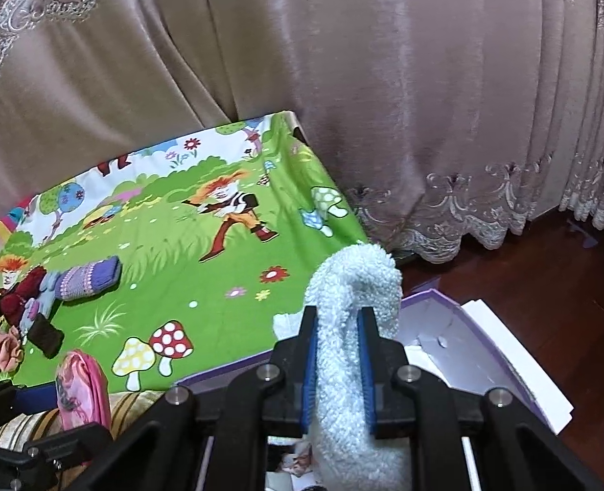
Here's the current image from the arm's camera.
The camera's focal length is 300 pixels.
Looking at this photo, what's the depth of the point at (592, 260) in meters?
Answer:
0.935
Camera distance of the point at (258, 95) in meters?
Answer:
0.666
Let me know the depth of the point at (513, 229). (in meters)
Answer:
0.996
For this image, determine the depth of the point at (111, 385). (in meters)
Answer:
0.266
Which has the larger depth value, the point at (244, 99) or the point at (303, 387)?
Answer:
point at (244, 99)
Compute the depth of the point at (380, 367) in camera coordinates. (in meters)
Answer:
0.083
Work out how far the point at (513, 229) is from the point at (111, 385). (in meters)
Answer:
1.308
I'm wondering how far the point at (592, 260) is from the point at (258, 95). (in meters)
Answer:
1.575
